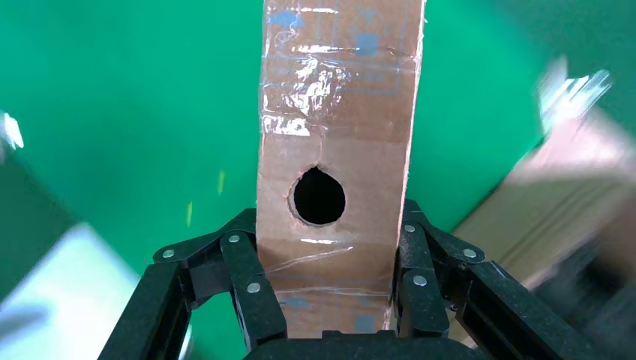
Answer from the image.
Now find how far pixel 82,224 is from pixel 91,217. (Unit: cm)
2.0cm
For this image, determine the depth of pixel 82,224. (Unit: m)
0.499m
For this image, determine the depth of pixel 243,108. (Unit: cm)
46.4cm
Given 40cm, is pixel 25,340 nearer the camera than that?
No
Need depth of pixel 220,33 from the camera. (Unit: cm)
46.8cm
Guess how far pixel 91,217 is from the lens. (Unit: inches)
19.6in
